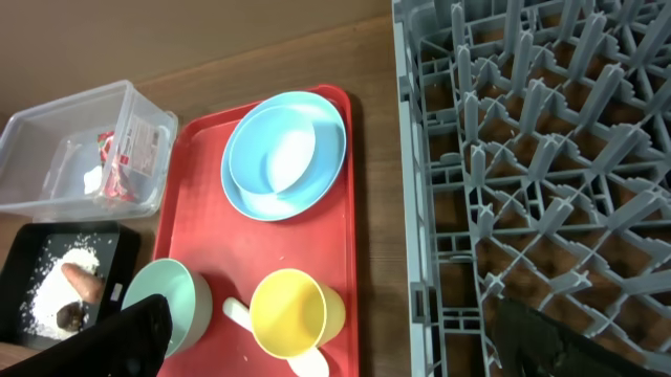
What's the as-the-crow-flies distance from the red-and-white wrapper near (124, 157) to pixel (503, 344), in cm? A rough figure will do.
51
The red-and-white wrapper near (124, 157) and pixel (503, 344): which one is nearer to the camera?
pixel (503, 344)
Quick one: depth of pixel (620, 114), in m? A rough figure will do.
0.32
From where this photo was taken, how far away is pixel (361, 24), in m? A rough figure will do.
0.50
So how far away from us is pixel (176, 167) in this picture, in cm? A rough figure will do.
53
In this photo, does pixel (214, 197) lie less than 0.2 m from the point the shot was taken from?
No
